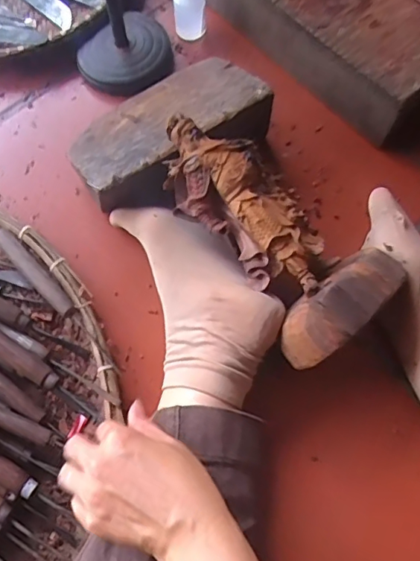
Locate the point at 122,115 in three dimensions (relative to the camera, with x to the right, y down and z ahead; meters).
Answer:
(-0.094, -0.177, 0.551)

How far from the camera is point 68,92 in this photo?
60.5 cm

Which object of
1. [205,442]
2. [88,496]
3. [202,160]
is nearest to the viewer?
[88,496]

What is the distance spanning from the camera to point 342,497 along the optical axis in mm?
458

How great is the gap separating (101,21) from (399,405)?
1.733 feet

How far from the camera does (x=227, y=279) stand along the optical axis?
452 millimetres

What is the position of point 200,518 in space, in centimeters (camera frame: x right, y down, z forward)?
(-0.6, 14.6, 31.5)

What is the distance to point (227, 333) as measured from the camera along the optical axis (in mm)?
432

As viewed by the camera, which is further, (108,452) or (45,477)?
(45,477)

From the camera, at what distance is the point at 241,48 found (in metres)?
0.64

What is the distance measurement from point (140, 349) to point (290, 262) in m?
0.17

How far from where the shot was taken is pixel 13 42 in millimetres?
594

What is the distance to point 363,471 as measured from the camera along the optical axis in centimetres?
45.9

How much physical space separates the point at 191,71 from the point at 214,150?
174 millimetres

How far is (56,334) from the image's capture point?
496 millimetres

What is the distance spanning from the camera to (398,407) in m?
0.47

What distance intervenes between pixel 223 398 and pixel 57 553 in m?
0.19

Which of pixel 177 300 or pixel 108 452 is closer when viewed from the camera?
pixel 108 452

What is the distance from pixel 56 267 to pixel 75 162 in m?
0.11

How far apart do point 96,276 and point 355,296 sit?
260 mm

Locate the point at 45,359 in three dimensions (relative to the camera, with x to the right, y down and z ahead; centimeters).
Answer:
(-15.1, 7.3, 46.6)

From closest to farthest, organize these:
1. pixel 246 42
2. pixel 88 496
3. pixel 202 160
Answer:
pixel 88 496
pixel 202 160
pixel 246 42
